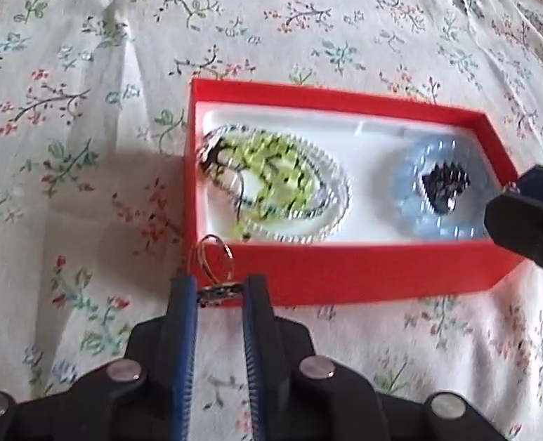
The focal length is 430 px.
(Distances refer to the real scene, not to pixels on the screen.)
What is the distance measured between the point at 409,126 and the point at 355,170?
0.049 meters

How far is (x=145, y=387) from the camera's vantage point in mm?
76

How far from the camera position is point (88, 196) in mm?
202

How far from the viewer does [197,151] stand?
0.178 m

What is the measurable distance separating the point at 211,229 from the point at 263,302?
7.0 centimetres

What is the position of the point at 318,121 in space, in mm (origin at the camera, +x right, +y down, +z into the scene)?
(25, -51, 218)

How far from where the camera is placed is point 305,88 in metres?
0.208

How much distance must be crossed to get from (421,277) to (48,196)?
185mm

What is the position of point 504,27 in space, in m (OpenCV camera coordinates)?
(0.265, -0.203, 0.394)

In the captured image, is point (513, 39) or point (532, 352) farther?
point (513, 39)

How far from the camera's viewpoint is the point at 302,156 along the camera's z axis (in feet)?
0.686

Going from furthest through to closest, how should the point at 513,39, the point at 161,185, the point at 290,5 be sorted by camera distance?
the point at 513,39 → the point at 290,5 → the point at 161,185

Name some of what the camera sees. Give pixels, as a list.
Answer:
- thin hoop earring [216, 253]

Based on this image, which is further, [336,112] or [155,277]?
[336,112]

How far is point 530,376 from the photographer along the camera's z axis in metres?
0.203

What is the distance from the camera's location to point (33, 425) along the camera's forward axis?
6.5 centimetres

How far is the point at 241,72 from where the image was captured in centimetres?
27.2

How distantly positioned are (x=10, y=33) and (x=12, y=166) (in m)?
0.132
